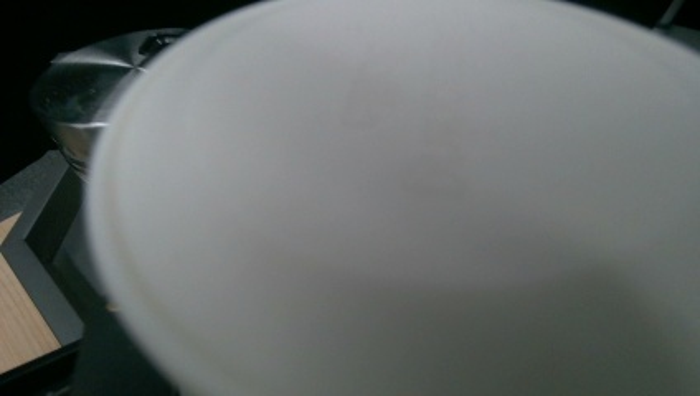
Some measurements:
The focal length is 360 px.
### how far away is the spot at pixel 666,32 from the camera in this shot
(Unit: m) Reply in plain English.
Around 1.30 m.

### how far away is the spot at pixel 681,37 from the camera in this shot
(Unit: m) Reply in plain English.
Around 1.29 m.

### how far away is the spot at pixel 17,190 from the camera in this shot
(Unit: m) Reply in plain English.
Around 1.12 m.

### how far apart the spot at pixel 666,32 and the spot at pixel 17,190
(Unit: m) Reply in plain English.
That's roughly 2.28 m.

